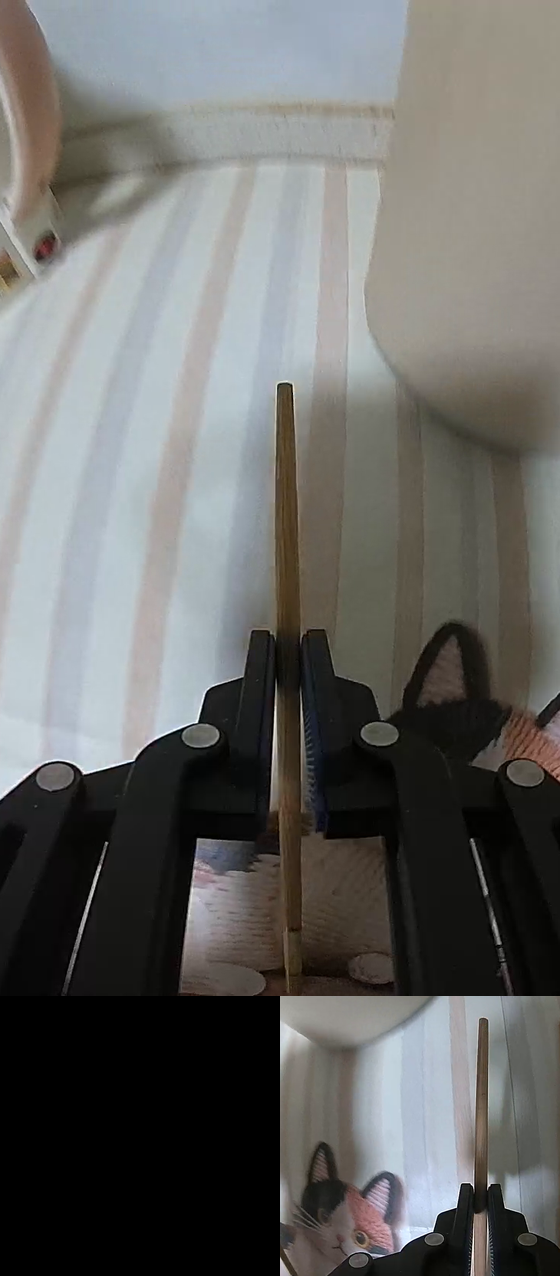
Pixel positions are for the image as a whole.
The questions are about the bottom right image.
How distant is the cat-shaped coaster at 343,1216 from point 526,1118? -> 16.5 cm
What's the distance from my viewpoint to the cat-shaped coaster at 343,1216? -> 19.5 cm
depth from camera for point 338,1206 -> 19.7 cm
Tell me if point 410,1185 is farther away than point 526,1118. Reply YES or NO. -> YES
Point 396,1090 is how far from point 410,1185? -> 7.0 cm
